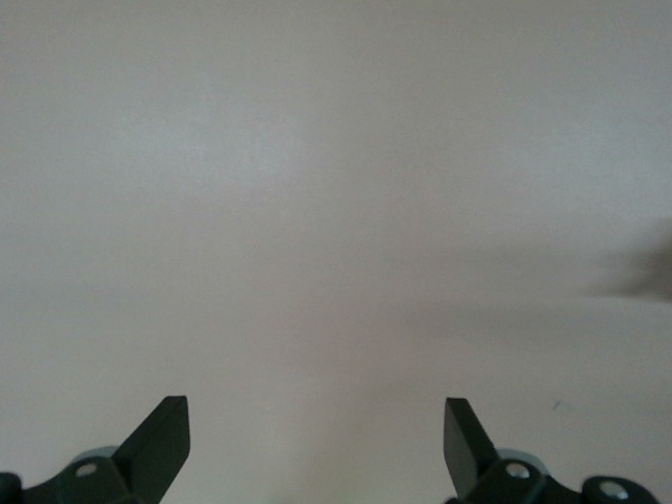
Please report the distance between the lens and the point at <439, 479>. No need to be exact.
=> Roughly 67cm.
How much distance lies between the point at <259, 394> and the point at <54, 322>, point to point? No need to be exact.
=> Roughly 34cm.
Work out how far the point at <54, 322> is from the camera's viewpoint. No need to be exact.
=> Roughly 67cm.
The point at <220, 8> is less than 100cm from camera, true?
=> Yep.
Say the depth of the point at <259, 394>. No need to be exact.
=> Roughly 67cm.
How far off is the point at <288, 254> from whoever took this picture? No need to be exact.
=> Roughly 63cm.
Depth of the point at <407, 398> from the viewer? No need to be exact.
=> Roughly 65cm.
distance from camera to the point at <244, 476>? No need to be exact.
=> Roughly 69cm.
